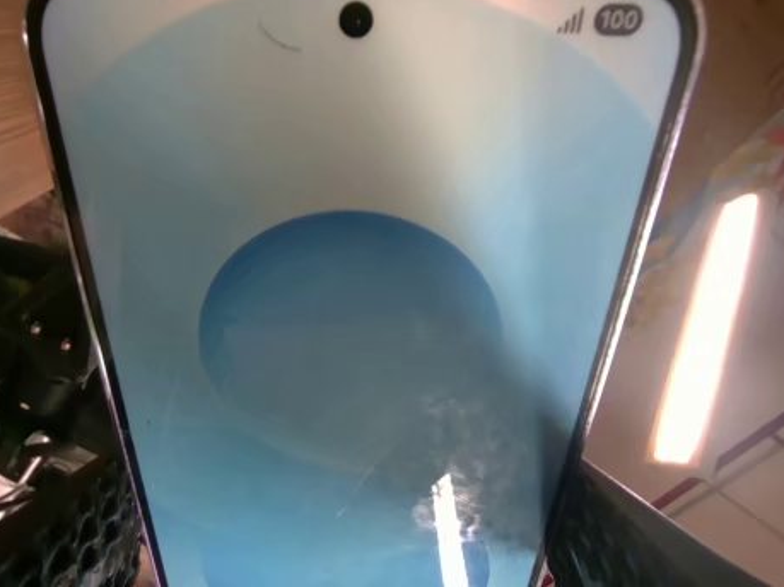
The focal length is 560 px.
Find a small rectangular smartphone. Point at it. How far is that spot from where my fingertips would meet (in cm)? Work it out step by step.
Where the fingertips would meet: at (342, 477), depth ≈ 9.5 cm
Small rectangular smartphone: at (359, 149), depth ≈ 6.5 cm
Forward = object depth - fingertip depth = 6.5 - 9.5 = -3.0 cm
Right of the fingertips ≈ 0.2 cm
Down from the fingertips ≈ -4.9 cm
Straight-line distance = √(forward² + right² + down²) = √((-3.0)² + 0.2² + (-4.9)²) = 5.7 cm
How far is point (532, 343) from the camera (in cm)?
7.6
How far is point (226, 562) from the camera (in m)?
0.095
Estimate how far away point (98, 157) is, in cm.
6.7
